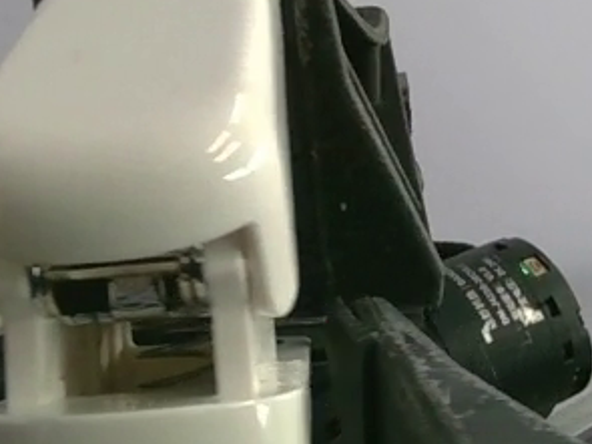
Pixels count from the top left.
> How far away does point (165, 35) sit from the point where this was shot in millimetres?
81 millimetres
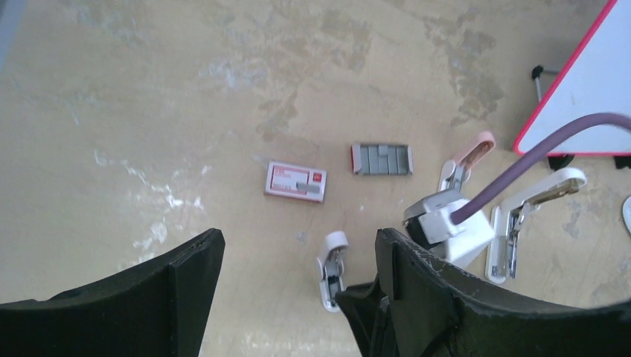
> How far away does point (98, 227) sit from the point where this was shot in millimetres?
328 millimetres
